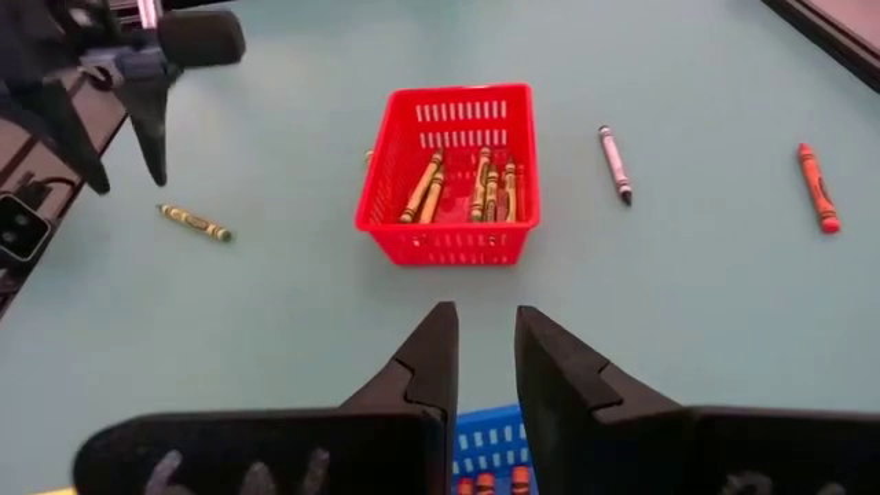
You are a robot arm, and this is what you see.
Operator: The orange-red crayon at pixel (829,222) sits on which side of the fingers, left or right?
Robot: Right.
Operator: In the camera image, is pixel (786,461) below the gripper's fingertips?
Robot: Yes.
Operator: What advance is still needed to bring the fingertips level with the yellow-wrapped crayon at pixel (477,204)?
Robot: ~23.5 centimeters.
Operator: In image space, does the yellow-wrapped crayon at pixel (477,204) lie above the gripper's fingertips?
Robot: Yes.
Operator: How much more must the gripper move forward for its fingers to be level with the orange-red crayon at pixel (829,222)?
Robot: ~19.1 centimeters.
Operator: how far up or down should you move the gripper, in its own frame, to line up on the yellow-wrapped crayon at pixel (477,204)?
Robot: Down: 3.0 centimeters.
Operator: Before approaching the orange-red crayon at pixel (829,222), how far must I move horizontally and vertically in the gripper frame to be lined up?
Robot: Right: 24.9 centimeters, down: 3.1 centimeters.
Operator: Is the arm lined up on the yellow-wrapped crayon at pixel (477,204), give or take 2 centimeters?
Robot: No.
